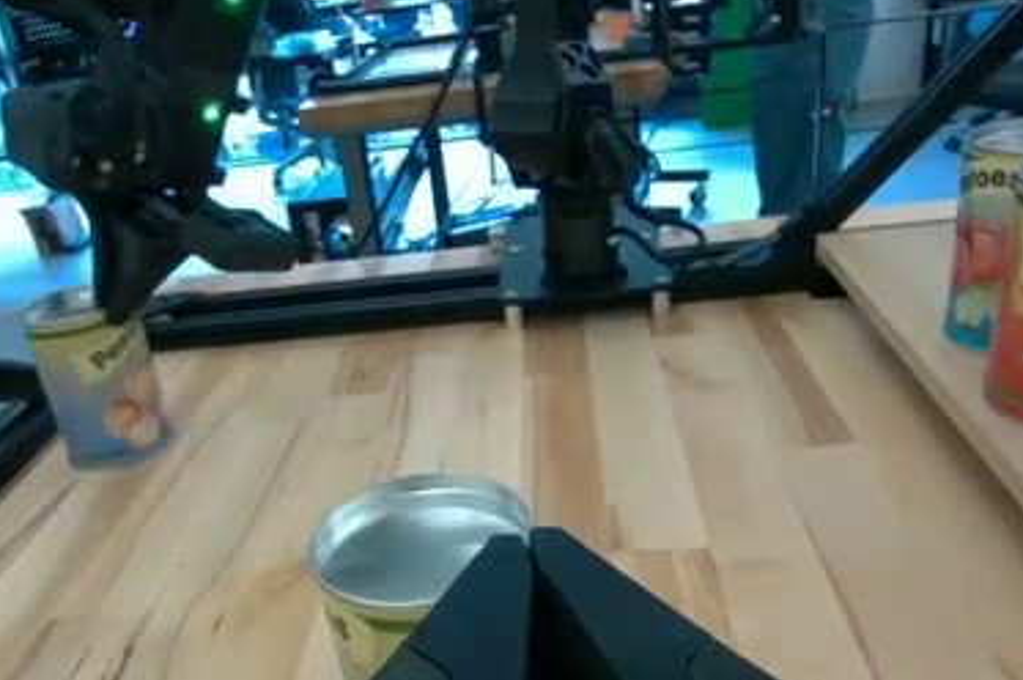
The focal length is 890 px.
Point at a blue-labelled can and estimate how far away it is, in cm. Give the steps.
Pixel: (91, 355)
Edge pixels: (74, 290), (123, 464)
Apparent size = sqrt((123 - 74)^2 + (464 - 290)^2) = 181 px
Real size ≈ 10.8 cm
Distance = focal length * real size / apparent size = 890 * 10.8 / 181 = 53.1 cm
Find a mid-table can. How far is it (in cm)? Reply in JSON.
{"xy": [404, 538], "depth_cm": 26.8}
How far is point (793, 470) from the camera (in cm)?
44.1
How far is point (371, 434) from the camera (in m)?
0.535
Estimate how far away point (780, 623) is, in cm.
34.9
